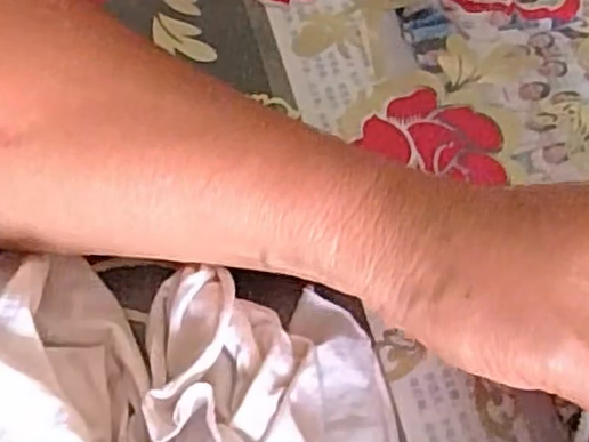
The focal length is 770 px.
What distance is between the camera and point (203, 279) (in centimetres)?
25.4

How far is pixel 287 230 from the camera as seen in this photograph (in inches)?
8.73

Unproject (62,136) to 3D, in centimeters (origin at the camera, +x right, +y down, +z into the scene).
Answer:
(-6.8, -2.5, 22.8)

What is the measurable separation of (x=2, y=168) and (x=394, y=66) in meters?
0.155

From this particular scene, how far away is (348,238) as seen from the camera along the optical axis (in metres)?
0.215

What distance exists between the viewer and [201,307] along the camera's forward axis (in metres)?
0.250

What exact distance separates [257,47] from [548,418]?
18.0 centimetres

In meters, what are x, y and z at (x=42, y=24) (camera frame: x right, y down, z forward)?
(-0.077, -0.061, 0.236)

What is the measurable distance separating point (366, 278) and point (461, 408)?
71 millimetres

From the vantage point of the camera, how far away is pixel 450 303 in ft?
0.654

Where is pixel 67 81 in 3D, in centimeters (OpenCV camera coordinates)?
(-6.7, -4.2, 22.9)

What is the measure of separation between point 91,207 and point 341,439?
10.8 cm

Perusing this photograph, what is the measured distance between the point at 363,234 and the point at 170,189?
0.058 meters

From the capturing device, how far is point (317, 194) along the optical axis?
0.218 meters

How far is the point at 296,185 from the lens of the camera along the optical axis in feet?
0.720

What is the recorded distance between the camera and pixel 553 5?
1.043 feet

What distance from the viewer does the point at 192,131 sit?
0.741 ft
